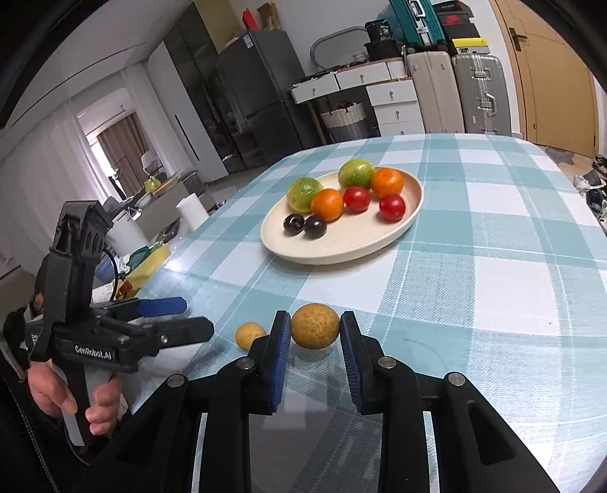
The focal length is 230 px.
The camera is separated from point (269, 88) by 1.54 m.
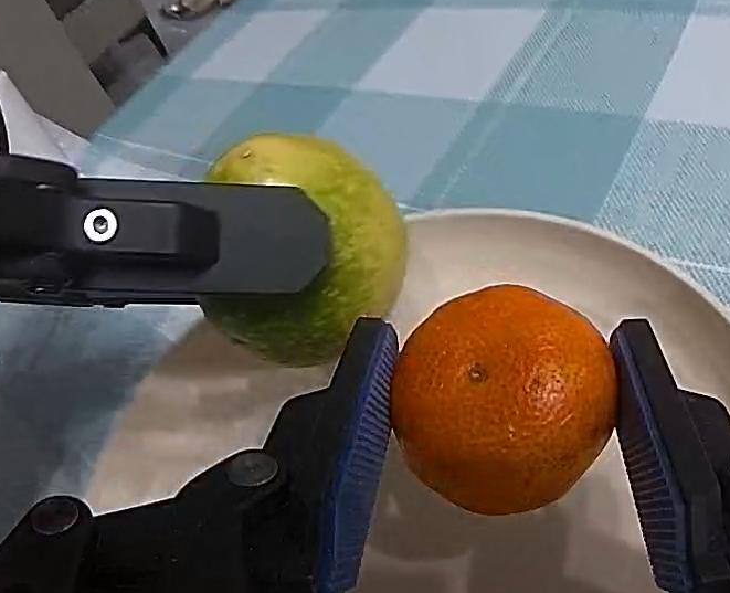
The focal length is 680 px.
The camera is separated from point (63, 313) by 0.31 m.
